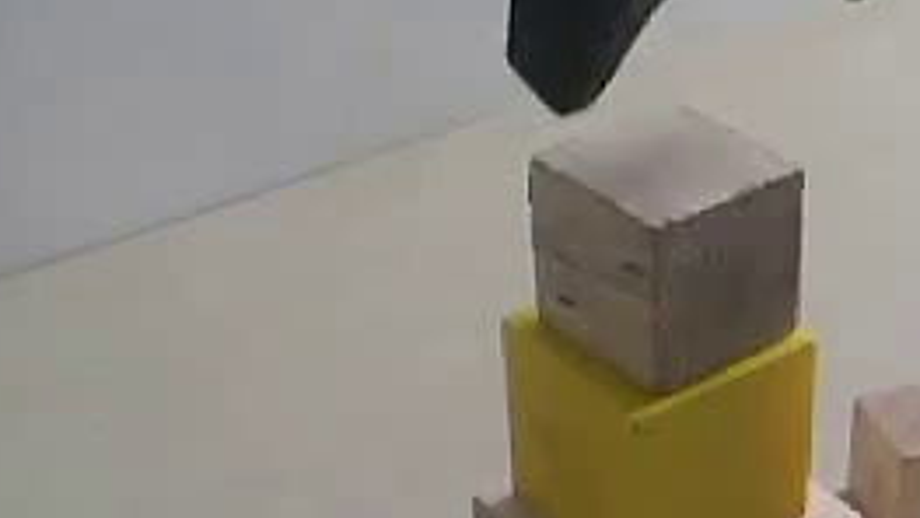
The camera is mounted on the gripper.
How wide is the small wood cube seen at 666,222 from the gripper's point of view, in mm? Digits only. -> 67
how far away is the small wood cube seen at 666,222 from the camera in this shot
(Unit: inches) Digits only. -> 15.8
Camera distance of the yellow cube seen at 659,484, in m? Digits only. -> 0.433
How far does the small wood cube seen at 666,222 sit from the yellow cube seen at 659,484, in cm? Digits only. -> 7.0
